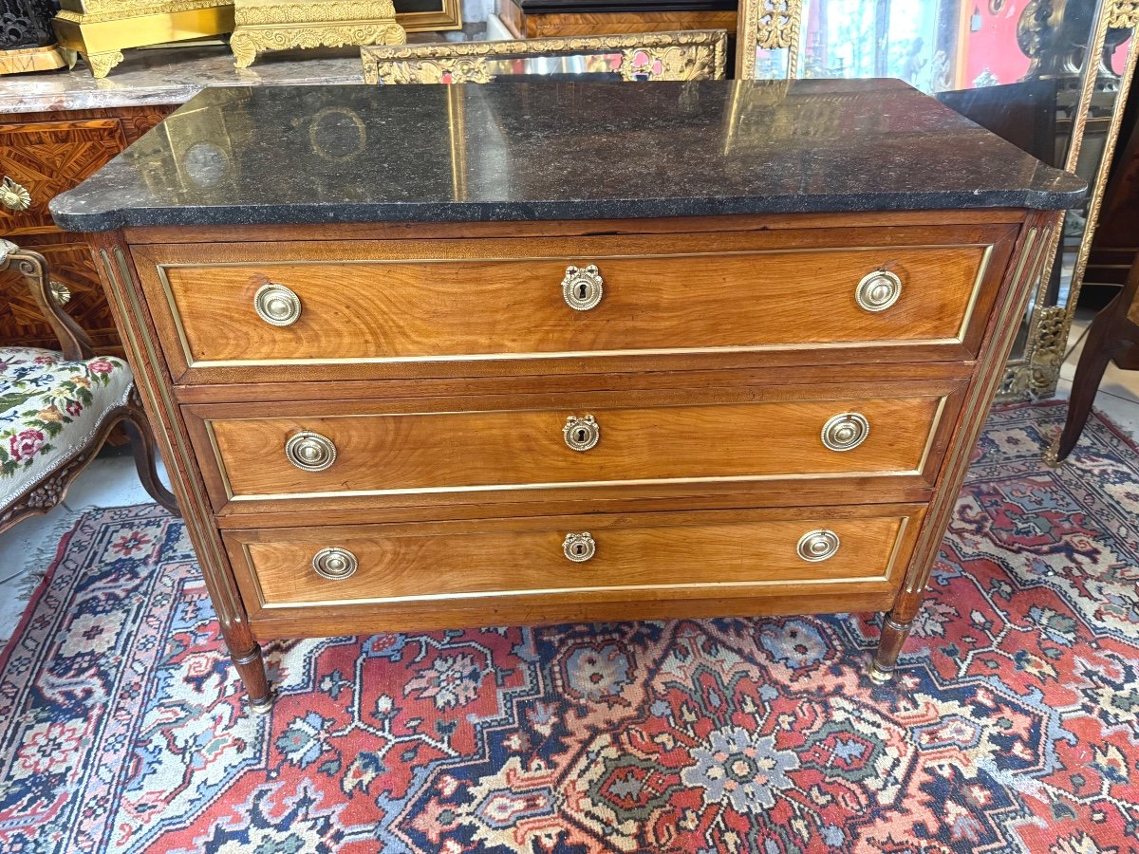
camera depth of the middle drawer near x=570, y=443:
141 cm
closer to camera (the bottom drawer near x=576, y=556 vs the top drawer near x=570, y=301):
the top drawer
larger of pair the black marble top near x=553, y=152 and the bottom drawer near x=576, y=556:
the black marble top
depth at the black marble top near x=553, y=152:
137 cm
the top drawer near x=570, y=301 to the black marble top near x=553, y=152 dist:
23 cm
the antique gilt console near x=570, y=343 depth value:
134 cm
